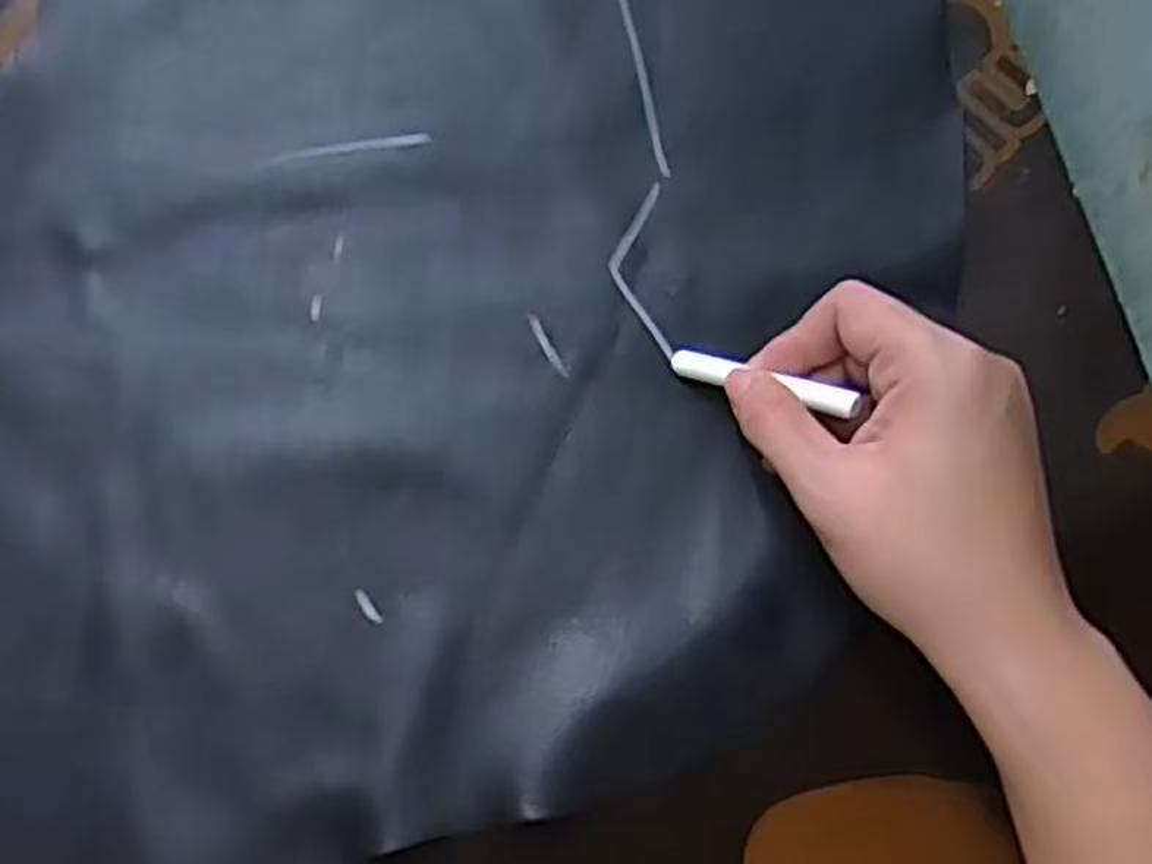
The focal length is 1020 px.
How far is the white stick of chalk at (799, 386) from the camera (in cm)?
34.8
